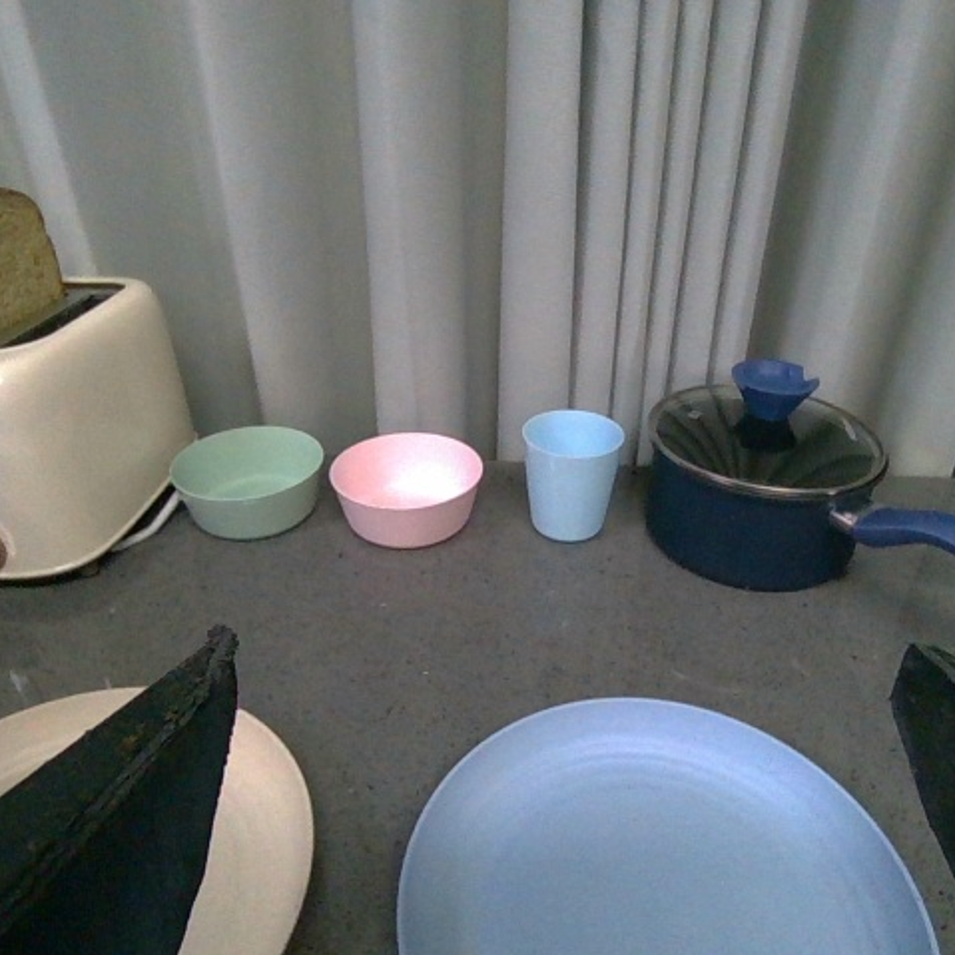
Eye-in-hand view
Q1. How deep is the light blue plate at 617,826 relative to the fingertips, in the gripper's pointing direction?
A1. 17.6 cm

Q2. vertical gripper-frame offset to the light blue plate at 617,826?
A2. Down by 26.6 cm

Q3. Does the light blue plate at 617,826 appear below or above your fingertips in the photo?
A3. Below

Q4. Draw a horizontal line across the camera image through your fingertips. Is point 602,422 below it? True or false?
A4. False

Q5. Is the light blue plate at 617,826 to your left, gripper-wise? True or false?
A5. False

